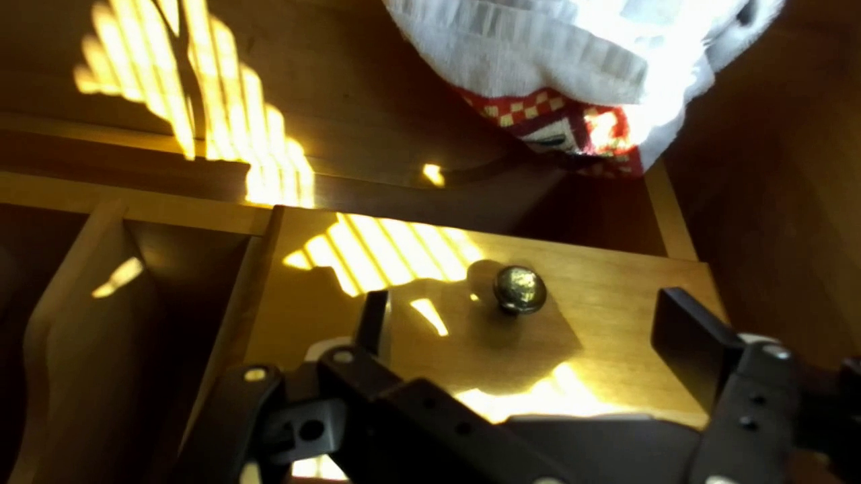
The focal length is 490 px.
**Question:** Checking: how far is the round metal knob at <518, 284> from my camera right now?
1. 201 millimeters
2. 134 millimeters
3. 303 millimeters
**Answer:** 1. 201 millimeters

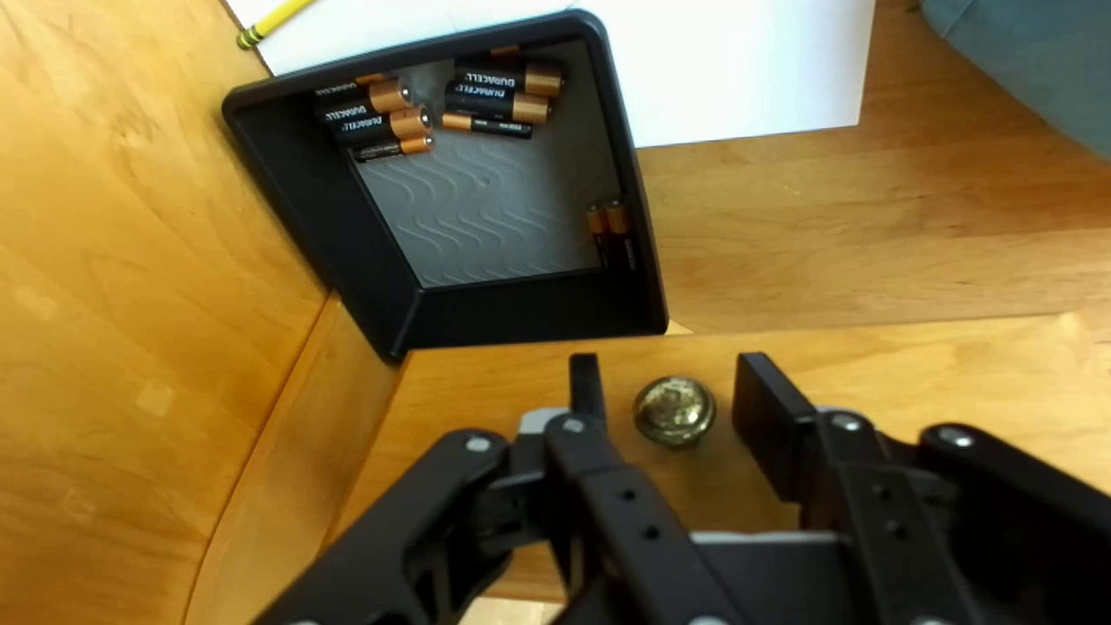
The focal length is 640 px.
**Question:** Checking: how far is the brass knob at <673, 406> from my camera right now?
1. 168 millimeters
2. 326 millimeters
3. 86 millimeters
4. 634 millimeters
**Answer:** 1. 168 millimeters

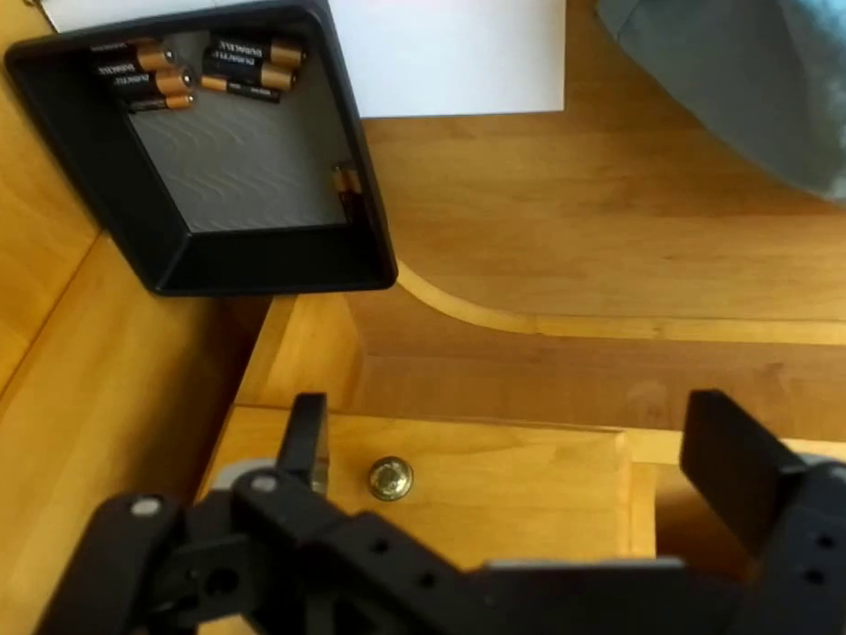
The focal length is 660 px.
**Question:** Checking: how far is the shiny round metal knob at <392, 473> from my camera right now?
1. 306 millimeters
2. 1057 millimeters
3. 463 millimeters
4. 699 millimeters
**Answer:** 1. 306 millimeters

